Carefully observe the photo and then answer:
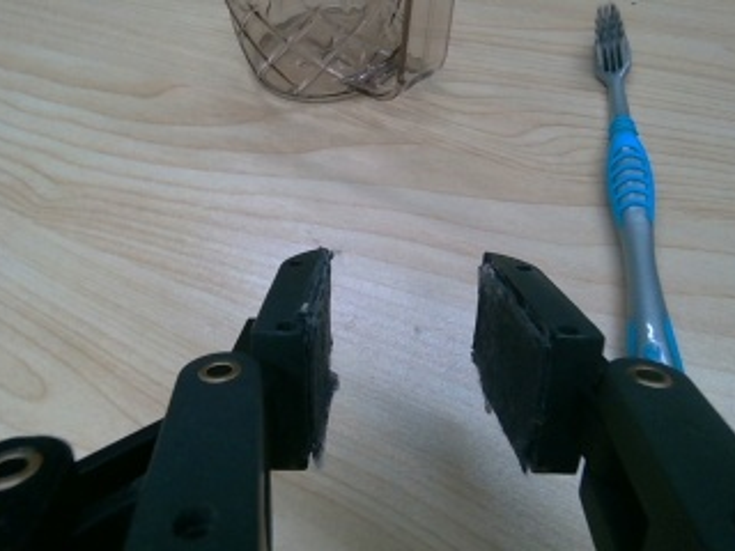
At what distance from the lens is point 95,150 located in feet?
0.65

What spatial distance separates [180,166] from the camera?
0.624ft

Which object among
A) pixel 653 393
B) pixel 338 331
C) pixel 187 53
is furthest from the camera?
pixel 187 53

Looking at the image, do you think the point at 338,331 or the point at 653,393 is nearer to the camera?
the point at 653,393

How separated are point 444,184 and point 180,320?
9.8cm

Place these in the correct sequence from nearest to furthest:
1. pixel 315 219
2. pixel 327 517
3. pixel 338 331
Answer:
pixel 327 517 < pixel 338 331 < pixel 315 219

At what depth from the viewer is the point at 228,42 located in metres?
0.23

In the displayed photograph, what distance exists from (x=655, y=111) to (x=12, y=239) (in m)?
0.24

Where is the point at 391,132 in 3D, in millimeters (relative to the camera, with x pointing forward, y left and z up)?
(191, -9, 55)

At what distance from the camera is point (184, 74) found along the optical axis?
22.2cm

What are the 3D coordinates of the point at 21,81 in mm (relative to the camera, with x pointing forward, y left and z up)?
(230, 161, 91)

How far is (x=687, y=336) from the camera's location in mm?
138

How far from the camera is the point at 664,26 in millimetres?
214

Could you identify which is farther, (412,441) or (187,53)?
(187,53)

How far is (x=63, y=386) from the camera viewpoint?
145 millimetres

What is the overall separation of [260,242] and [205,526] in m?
0.13

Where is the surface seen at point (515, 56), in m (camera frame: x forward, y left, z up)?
(0.210, -0.062, 0.092)

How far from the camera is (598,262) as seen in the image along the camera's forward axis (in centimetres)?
15.3

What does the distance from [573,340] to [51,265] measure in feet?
0.56

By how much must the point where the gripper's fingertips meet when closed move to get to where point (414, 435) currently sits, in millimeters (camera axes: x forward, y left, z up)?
(17, -4, -35)

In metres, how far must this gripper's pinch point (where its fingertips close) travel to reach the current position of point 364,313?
0.04

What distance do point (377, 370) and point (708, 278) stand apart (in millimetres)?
101

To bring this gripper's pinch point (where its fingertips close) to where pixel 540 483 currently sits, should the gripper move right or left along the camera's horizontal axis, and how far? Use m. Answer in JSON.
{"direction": "right", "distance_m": 0.034}

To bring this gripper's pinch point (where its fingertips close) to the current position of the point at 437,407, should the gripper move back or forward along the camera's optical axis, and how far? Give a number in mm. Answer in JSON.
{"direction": "forward", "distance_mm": 21}

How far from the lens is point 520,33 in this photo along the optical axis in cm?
21.9

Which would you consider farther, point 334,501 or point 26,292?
point 26,292

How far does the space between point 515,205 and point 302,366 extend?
11.5cm
